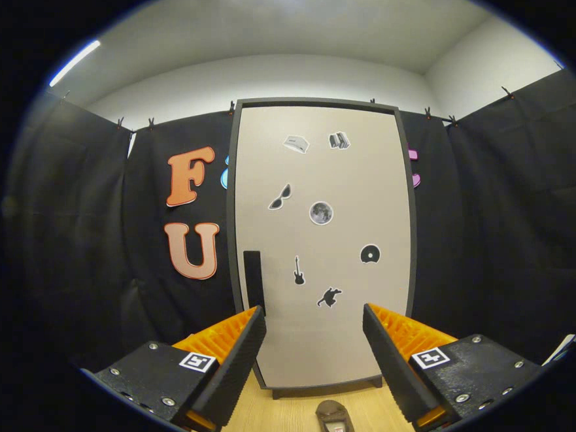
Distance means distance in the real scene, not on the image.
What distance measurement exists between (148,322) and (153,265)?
1.153 ft

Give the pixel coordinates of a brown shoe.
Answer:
(335,421)

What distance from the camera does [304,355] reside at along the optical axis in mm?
378

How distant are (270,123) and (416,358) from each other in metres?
0.46

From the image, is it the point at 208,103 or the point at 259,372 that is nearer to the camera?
the point at 259,372

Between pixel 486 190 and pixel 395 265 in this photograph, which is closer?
pixel 395 265

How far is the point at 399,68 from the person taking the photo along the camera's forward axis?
3.853 ft

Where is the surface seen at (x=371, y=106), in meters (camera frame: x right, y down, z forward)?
(0.183, -0.292, 0.403)

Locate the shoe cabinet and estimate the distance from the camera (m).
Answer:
[323,237], 0.391 m

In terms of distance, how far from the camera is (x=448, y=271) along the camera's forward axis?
0.89 meters

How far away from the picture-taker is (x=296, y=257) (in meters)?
0.39

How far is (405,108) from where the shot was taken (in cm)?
115.5

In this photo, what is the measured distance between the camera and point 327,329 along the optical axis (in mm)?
380

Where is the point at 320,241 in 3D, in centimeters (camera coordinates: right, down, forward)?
(6.0, 5.4, 39.1)

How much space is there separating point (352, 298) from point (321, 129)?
398 mm

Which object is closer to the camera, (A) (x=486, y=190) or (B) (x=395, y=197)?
(B) (x=395, y=197)

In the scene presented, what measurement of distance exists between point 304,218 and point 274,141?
0.19 m

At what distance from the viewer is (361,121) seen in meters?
0.40

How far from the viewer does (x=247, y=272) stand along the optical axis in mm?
382
